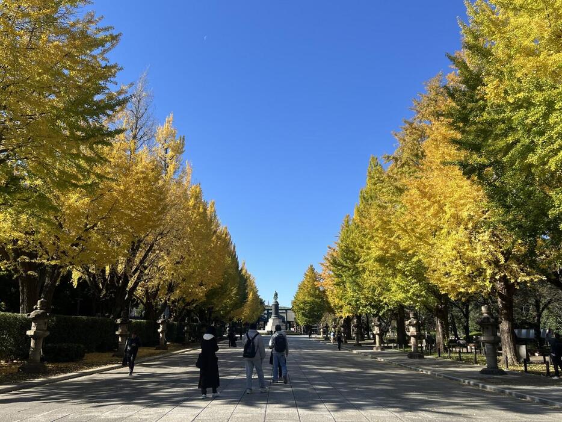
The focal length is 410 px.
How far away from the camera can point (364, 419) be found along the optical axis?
7496mm

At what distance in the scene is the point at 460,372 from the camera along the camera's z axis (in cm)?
1566

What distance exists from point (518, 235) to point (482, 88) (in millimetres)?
4605

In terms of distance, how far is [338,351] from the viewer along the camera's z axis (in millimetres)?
33062

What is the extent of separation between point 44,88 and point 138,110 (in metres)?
15.7

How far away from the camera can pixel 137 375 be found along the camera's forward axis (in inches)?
576

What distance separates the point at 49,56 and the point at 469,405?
13.3 meters

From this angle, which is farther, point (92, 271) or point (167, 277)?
point (167, 277)

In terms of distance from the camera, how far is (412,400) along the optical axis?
32.0ft

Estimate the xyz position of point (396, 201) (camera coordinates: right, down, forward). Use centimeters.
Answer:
(712, -59, 2536)

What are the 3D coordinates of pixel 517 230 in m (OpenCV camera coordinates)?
(6.64, 0.54, 11.59)

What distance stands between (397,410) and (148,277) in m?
21.1

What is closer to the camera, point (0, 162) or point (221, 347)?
point (0, 162)

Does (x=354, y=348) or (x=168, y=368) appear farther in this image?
(x=354, y=348)

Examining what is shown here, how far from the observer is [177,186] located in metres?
27.4

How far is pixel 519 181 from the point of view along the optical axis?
36.3ft

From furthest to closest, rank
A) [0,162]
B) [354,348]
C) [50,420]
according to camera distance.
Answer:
1. [354,348]
2. [0,162]
3. [50,420]

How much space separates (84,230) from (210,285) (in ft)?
59.5

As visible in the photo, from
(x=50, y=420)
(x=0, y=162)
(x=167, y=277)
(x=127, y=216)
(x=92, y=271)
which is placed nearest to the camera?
(x=50, y=420)

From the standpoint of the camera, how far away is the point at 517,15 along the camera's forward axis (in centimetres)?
1112

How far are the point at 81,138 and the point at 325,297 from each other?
51037mm

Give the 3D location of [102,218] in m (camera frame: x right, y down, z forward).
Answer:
(-7.14, 0.31, 16.50)

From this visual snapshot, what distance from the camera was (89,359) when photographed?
19.8 meters
